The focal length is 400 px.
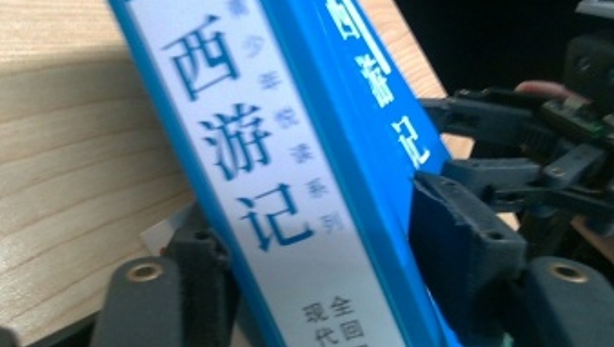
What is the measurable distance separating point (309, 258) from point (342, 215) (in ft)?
0.036

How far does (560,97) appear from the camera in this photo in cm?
23.7

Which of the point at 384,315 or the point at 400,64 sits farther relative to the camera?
the point at 400,64

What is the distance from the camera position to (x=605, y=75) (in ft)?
0.676

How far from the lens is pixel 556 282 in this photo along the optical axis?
2.55 inches

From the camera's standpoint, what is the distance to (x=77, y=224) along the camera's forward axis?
0.335 feet

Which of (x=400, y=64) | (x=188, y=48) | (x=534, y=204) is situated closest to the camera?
(x=188, y=48)

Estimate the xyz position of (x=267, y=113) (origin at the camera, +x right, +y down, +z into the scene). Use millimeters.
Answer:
(-7, -11, 71)

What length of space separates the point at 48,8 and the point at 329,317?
0.126 m

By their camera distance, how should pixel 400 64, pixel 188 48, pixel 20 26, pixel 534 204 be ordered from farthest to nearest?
pixel 400 64 → pixel 534 204 → pixel 20 26 → pixel 188 48

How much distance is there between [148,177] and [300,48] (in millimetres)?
78

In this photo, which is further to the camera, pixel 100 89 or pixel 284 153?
pixel 100 89

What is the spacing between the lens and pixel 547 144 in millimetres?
220

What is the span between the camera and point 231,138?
7.3 centimetres

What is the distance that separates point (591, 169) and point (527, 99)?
0.069 metres

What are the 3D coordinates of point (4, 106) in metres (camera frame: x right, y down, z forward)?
(-0.080, -0.018, 0.100)

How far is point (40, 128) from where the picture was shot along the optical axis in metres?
0.105

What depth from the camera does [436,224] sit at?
8.4 cm

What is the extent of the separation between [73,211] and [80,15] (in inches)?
2.76

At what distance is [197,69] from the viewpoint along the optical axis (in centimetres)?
7.1

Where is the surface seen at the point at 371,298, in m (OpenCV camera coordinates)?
(0.012, 0.024, 0.076)

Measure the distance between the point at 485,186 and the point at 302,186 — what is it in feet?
0.390
